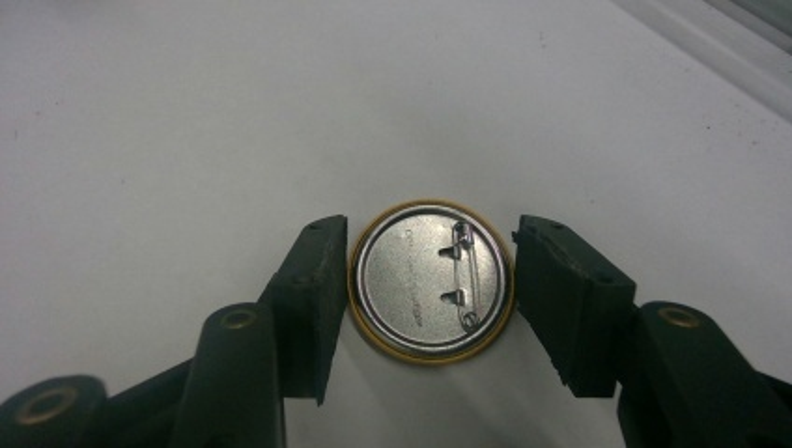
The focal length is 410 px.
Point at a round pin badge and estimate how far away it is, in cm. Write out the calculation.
Location: (430, 266)
Edge pixels: (431, 202), (431, 363)
Apparent size = 363 − 202 = 161 px
Real size ≈ 4.3 cm
Depth = focal length × real size ÷ apparent size = 410 × 4.3 ÷ 161 = 11.0 cm
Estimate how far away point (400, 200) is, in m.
0.119
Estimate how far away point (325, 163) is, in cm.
12.5
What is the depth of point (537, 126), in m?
0.127
